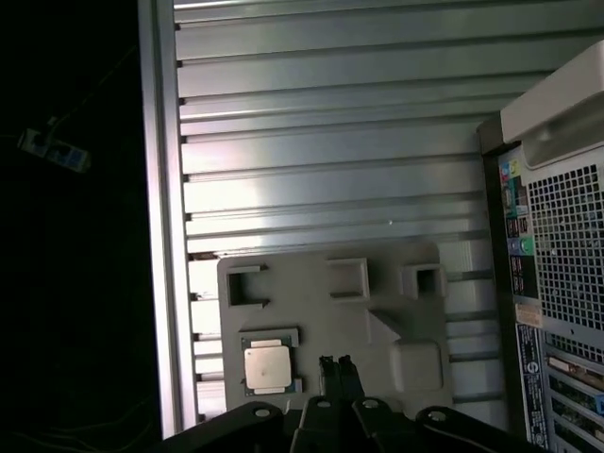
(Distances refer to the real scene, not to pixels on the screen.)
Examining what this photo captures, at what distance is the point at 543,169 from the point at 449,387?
213 millimetres

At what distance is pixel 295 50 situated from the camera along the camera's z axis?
1.238 ft

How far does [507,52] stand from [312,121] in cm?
20.7

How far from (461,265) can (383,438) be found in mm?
305

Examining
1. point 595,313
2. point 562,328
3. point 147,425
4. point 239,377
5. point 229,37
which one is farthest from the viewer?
point 147,425

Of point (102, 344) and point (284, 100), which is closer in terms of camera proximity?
point (284, 100)

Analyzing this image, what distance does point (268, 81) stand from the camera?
0.377 meters

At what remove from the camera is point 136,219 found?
46.20 inches

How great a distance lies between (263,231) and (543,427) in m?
0.318

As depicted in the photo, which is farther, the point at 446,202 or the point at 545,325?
the point at 446,202

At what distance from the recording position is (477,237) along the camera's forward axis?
1.198ft

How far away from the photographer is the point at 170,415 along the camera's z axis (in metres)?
0.361

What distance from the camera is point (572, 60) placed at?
231 millimetres

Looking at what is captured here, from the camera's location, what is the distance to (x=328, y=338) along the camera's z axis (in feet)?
1.171

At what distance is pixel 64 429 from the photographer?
116.7 cm

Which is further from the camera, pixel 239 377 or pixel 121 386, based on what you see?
pixel 121 386

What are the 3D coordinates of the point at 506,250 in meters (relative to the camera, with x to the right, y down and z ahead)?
(0.193, 0.016, 0.348)

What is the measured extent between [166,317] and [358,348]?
0.189 meters

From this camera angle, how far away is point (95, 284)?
1168mm

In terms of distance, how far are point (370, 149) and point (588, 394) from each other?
0.886ft

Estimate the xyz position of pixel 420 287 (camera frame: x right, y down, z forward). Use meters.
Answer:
(0.113, 0.050, 0.349)

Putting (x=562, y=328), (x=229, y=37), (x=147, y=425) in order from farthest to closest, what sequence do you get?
1. (x=147, y=425)
2. (x=229, y=37)
3. (x=562, y=328)

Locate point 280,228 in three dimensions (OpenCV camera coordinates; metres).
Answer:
(-0.019, -0.005, 0.371)
